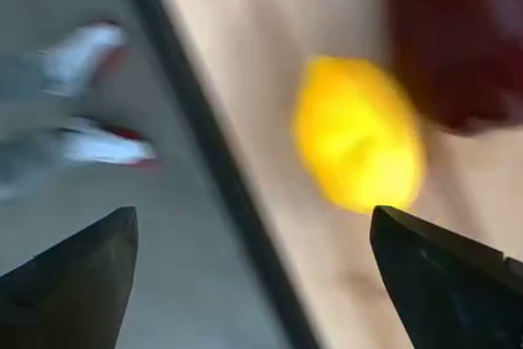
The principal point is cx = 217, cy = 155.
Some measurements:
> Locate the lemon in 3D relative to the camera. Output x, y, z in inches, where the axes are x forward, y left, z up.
(5.9, -1.9, 0.3)
